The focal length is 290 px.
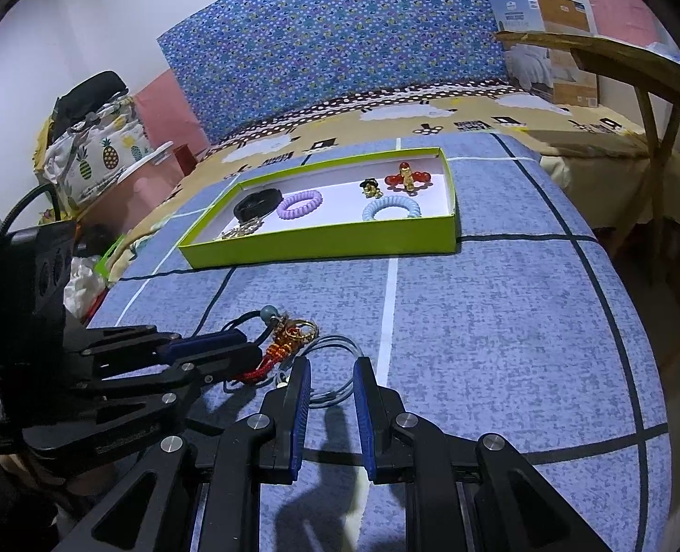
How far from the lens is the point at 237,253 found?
10.20 inches

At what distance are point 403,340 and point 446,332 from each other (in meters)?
0.026

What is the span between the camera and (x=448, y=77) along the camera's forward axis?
1096mm

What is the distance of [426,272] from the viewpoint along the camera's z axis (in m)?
0.198

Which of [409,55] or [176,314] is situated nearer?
[176,314]

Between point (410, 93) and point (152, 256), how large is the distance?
1.245m

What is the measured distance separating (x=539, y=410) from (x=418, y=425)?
0.287 feet

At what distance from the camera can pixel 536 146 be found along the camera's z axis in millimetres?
458

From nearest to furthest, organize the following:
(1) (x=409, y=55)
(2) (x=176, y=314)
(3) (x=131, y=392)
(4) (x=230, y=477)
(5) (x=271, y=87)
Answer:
1. (4) (x=230, y=477)
2. (3) (x=131, y=392)
3. (2) (x=176, y=314)
4. (1) (x=409, y=55)
5. (5) (x=271, y=87)

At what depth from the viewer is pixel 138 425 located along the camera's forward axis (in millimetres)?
80

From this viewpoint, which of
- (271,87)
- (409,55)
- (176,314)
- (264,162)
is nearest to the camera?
(176,314)

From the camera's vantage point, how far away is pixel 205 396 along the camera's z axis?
0.544 ft

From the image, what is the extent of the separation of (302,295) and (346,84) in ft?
4.525

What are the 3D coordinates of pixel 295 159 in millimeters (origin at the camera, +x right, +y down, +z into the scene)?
(-78, -213, 483)

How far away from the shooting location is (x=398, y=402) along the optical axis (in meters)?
0.089

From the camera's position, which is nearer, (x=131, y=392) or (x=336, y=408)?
(x=131, y=392)

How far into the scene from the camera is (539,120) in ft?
1.971

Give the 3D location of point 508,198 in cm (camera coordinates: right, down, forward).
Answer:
(16.4, -7.7, 23.6)

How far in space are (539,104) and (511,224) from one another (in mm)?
1014

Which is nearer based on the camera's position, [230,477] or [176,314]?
[230,477]

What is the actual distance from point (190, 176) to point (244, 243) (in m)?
1.027

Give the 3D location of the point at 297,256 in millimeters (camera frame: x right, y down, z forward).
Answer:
(-37, -17, 245)

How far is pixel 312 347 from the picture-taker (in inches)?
6.97
